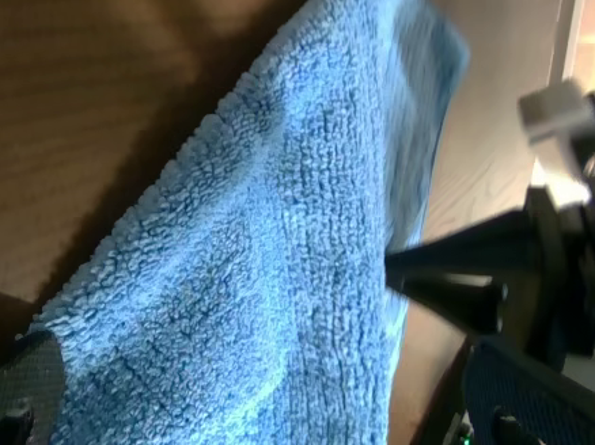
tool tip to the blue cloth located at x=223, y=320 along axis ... 3.4 cm
